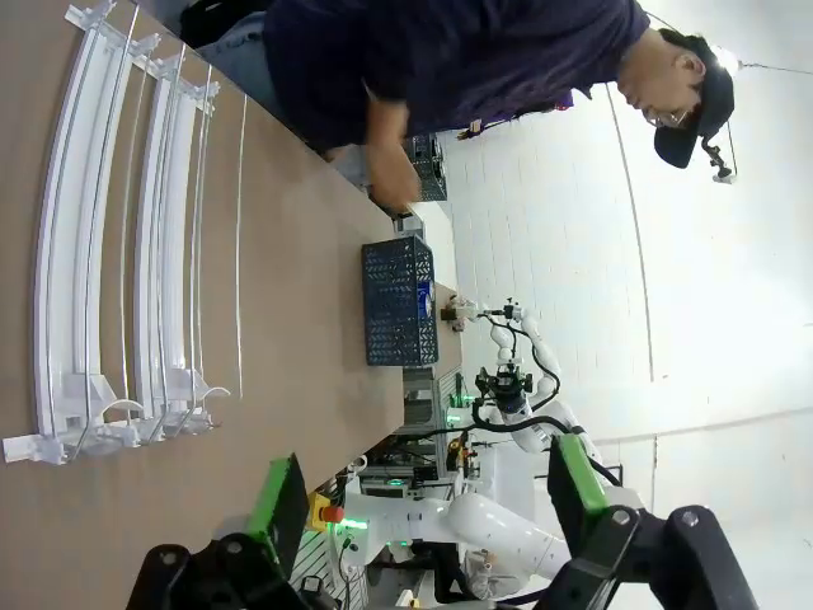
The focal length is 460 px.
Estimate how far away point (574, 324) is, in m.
4.36
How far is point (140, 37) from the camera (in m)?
0.34
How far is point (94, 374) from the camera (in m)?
0.31
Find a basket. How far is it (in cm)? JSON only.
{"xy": [399, 270], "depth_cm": 96.5}
